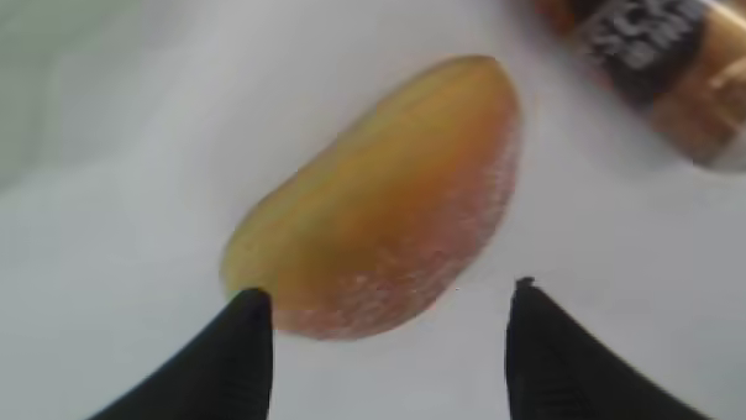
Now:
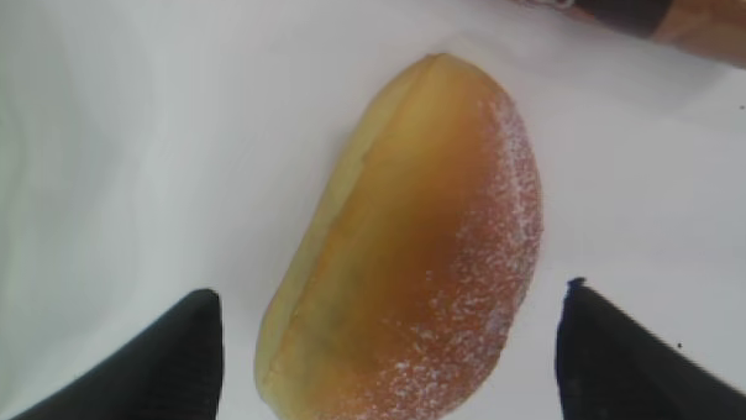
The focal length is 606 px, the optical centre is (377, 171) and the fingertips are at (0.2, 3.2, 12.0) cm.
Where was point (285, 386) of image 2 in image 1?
[254, 265]
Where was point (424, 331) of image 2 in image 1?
[389, 258]
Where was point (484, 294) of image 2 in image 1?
[447, 247]
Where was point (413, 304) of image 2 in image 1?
[390, 234]
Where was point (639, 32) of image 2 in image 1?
[635, 104]
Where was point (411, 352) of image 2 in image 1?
[372, 271]
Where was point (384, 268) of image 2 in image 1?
[381, 198]
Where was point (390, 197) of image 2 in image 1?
[409, 146]
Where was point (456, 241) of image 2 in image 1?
[443, 200]
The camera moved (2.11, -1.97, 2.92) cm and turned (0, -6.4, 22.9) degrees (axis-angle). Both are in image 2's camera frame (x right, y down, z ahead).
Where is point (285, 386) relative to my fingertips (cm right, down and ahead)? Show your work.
In image 1: (254, 265)
Lens distortion: small
Corrected for the turn = (254, 265) rotated by (0, 6.4, -22.9) degrees = (367, 291)
Disparity in y = 291 - 386 = -95 px
Pixels from centre = 291 - 171 = 120 px
Depth = (focal length * move down - pixels from centre * move ahead) / disparity = (606 * (-1.97) - 120 * 2.92) / (-95) = (-1193.82 - 350.4) / (-95) = -1544.22 / (-95) = 16.3 cm
Right of the camera = (x - centre x) * depth / focal length = (285 - 377) * 16.3 / 606 = -2.5 cm
Down from the camera = (y - centre y) * depth / focal length = (386 - 171) * 16.3 / 606 = 5.8 cm
Offset = (right, down, depth) - fingertips = (-2.5, 5.8, 16.3) - (0.2, 3.2, 12.0) = (-2.7, 2.6, 4.3) cm
Between the fingers? no
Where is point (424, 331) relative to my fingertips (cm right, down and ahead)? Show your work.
In image 1: (389, 258)
Lens distortion: small
Corrected for the turn = (389, 258) rotated by (0, 6.4, -22.9) degrees = (489, 234)
Disparity in y = 234 - 331 = -97 px
Pixels from centre = 234 - 171 = 63 px
Depth = (focal length * move down - pixels from centre * move ahead) / disparity = (606 * (-1.97) - 63 * 2.92) / (-97) = (-1193.82 - 183.96) / (-97) = -1377.78 / (-97) = 14.2 cm
Right of the camera = (x - centre x) * depth / focal length = (424 - 377) * 14.2 / 606 = 1.1 cm
Down from the camera = (y - centre y) * depth / focal length = (331 - 171) * 14.2 / 606 = 3.7 cm
Offset = (right, down, depth) - fingertips = (1.1, 3.7, 14.2) - (0.2, 3.2, 12.0) = (0.9, 0.5, 2.2) cm
Between the fingers? no
